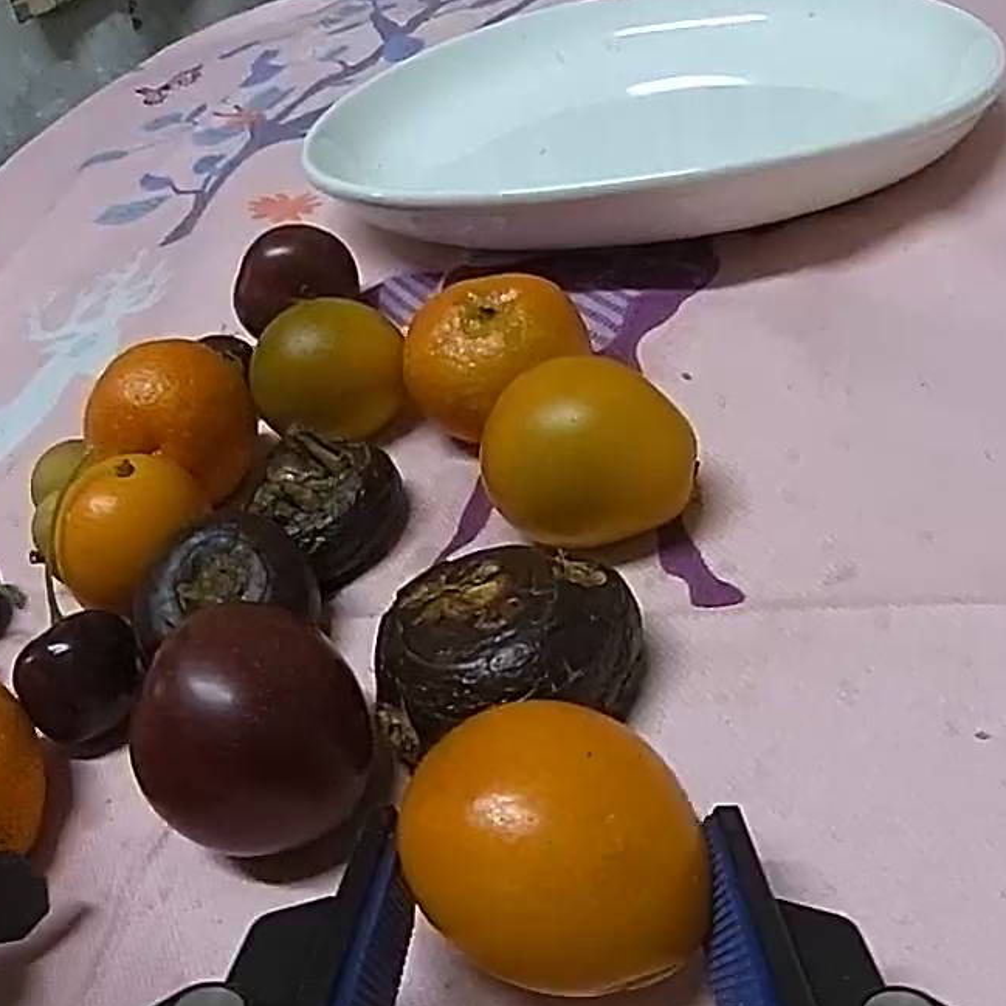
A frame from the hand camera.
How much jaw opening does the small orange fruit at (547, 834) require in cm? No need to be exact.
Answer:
approximately 3 centimetres
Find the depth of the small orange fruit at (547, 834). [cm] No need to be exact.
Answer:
approximately 10 centimetres
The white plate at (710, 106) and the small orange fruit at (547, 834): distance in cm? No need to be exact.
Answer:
approximately 32 centimetres
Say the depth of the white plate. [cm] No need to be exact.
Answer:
approximately 33 centimetres
